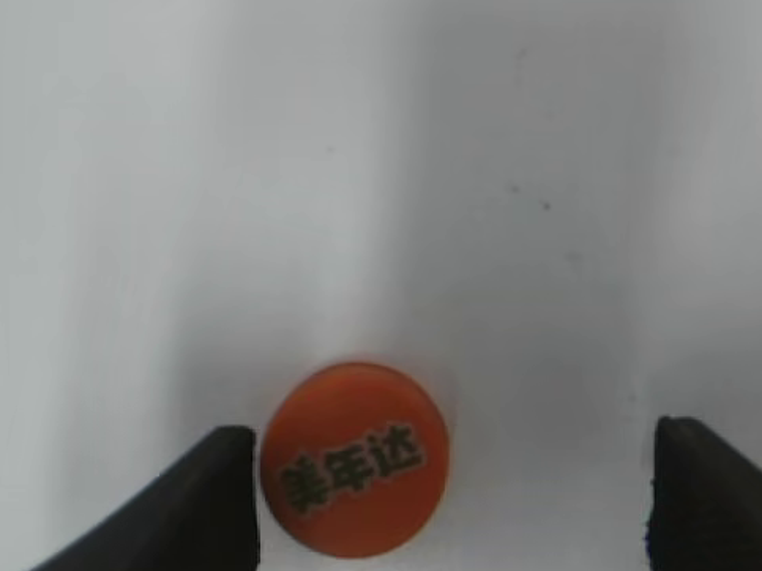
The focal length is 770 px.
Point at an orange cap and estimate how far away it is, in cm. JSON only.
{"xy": [355, 445], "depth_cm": 11.0}
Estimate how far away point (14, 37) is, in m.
0.118
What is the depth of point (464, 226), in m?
0.121
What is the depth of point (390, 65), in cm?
11.9
